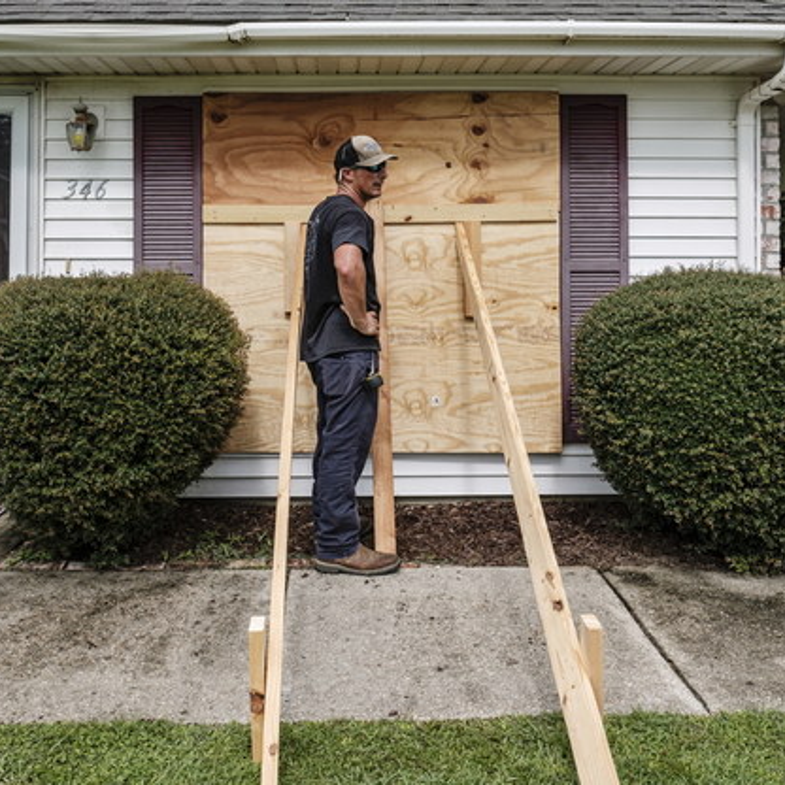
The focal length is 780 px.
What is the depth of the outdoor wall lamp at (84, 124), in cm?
464.1
